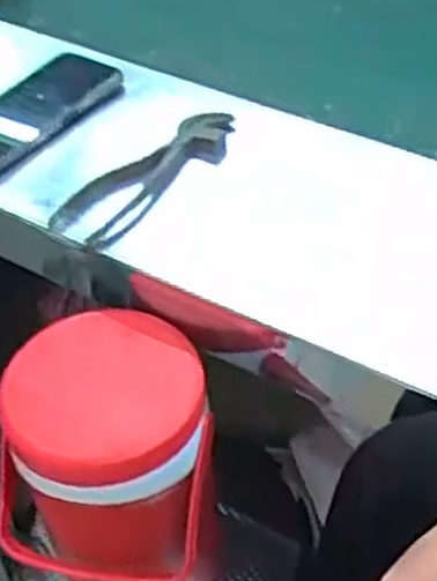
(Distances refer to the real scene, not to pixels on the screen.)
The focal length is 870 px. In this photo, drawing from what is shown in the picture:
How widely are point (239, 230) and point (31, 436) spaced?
29.7 centimetres

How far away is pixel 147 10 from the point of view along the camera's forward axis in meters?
1.06

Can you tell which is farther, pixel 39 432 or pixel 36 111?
pixel 36 111

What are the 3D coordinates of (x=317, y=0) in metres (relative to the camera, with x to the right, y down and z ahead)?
(0.114, -0.332, 1.039)

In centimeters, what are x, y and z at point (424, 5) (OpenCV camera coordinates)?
(22.3, -30.6, 97.2)

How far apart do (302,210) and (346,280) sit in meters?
0.07

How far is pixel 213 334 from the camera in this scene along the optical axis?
25.22 inches

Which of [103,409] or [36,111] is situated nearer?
[103,409]

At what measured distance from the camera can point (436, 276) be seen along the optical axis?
0.75 meters

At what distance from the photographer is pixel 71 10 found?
103.5 cm

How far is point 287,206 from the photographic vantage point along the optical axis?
76.8 cm

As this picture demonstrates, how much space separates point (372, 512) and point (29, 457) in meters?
0.23

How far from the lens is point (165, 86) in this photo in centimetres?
80.7

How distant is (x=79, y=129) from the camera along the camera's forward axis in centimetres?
77.8

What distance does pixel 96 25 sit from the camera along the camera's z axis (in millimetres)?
1034

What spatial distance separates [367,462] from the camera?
1.713 feet

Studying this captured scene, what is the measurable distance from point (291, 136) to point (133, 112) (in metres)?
0.14

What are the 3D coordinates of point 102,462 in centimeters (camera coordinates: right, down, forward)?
(-7.6, 11.3, 56.5)

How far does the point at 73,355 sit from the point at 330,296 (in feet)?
0.91

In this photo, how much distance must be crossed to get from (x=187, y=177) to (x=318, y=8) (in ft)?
1.27
